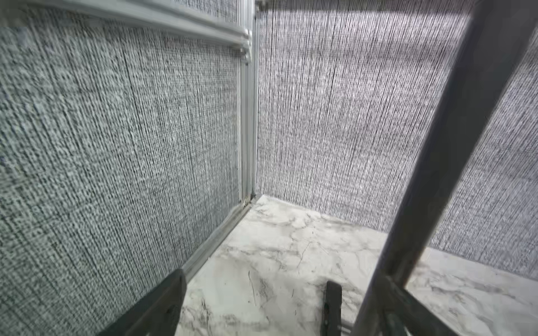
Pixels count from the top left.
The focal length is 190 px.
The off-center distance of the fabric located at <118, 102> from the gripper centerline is 20.3 cm left.
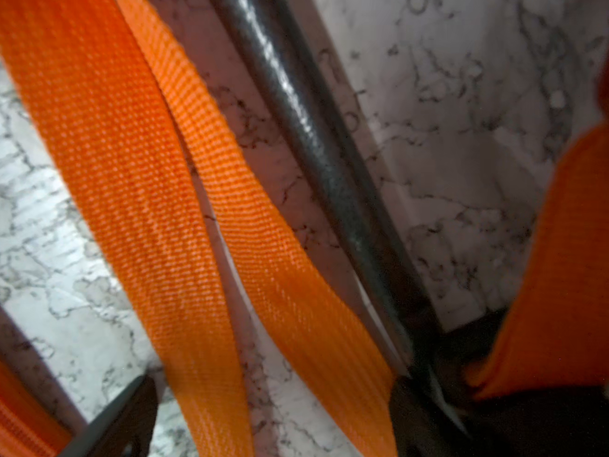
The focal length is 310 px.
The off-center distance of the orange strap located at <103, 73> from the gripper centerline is 3.9 cm left.
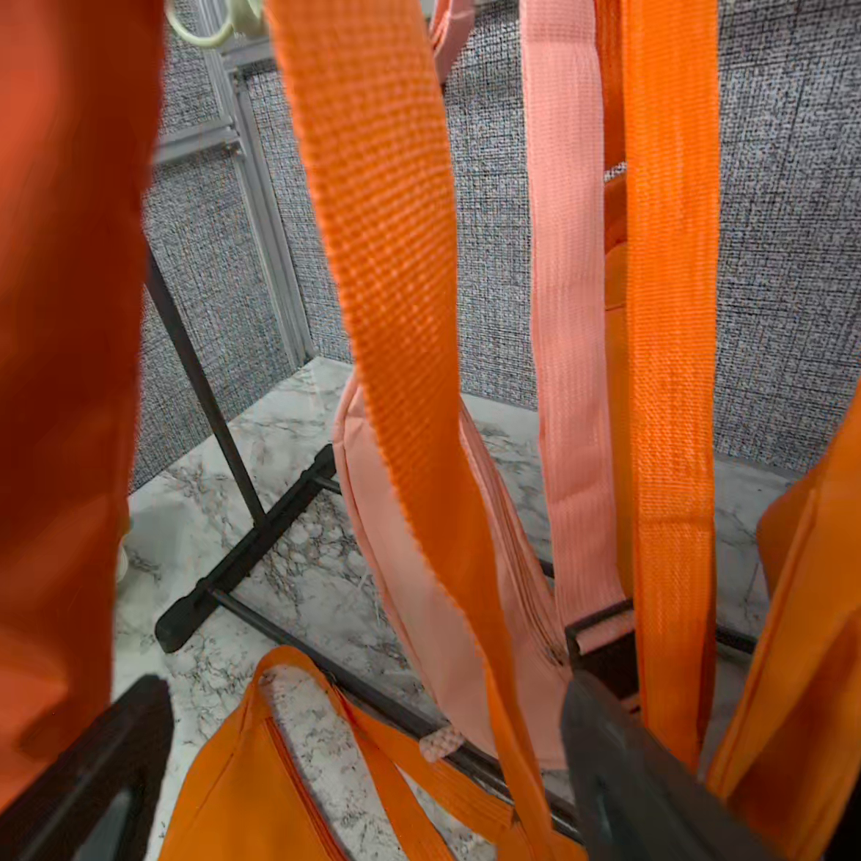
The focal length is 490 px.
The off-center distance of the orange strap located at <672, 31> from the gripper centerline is 9.4 cm right.
